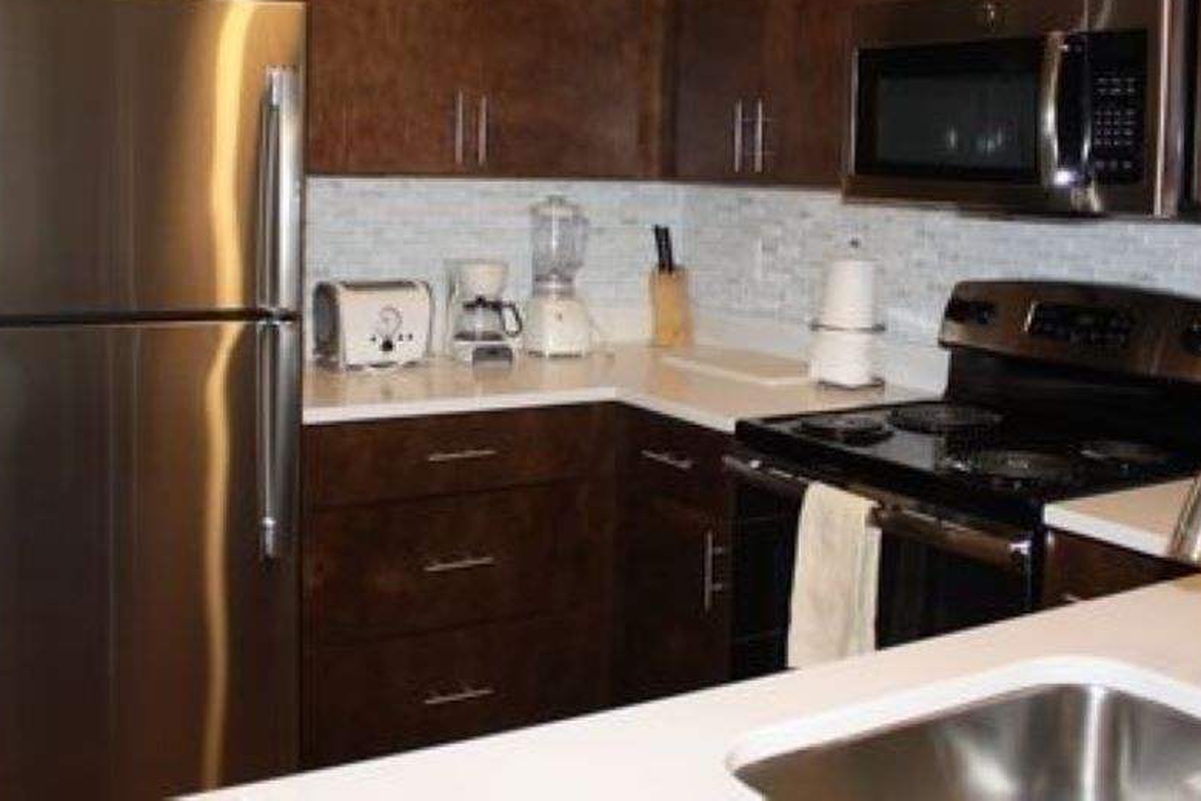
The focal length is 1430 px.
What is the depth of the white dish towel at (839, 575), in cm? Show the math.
Edges: (839, 488), (829, 662)
Physical span: about 30.5 cm
Span in pixels = sqrt((839 - 829)^2 + (662 - 488)^2) = 174 px
Depth = focal length * physical span / span in pixels = 1430 * 30.5 / 174 = 250.7 cm
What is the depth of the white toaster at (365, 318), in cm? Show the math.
Edges: (311, 321), (433, 321)
Physical span: about 28.2 cm
Span in pixels = 433 - 311 = 122 px
Depth = focal length * physical span / span in pixels = 1430 * 28.2 / 122 = 330.5 cm
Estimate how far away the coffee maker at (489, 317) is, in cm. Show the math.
Edges: (484, 258), (484, 362)
Physical span: about 25.6 cm
Span in pixels = 362 - 258 = 104 px
Depth = focal length * physical span / span in pixels = 1430 * 25.6 / 104 = 352.0 cm
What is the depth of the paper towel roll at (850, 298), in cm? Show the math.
Edges: (847, 257), (847, 330)
Physical span: about 15.9 cm
Span in pixels = 330 - 257 = 73 px
Depth = focal length * physical span / span in pixels = 1430 * 15.9 / 73 = 311.5 cm
